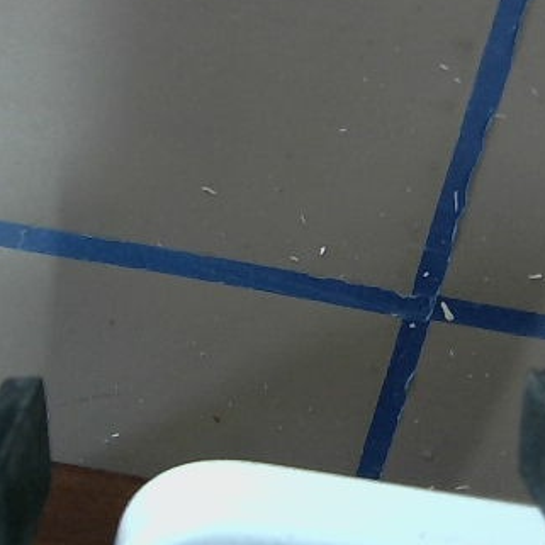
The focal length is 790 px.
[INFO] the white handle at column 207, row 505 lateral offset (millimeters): left 16
